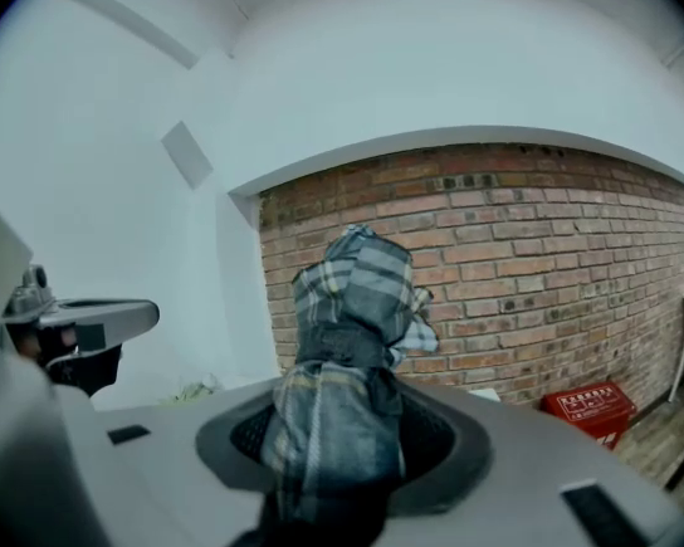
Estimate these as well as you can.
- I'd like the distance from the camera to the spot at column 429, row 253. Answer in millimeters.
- 573 millimeters
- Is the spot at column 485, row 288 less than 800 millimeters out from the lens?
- Yes
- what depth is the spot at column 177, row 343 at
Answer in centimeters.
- 49.9 centimeters
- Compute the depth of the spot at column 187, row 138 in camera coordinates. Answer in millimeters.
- 468 millimeters
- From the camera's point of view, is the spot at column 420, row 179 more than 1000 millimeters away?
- No
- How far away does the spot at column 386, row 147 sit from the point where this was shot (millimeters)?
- 512 millimeters
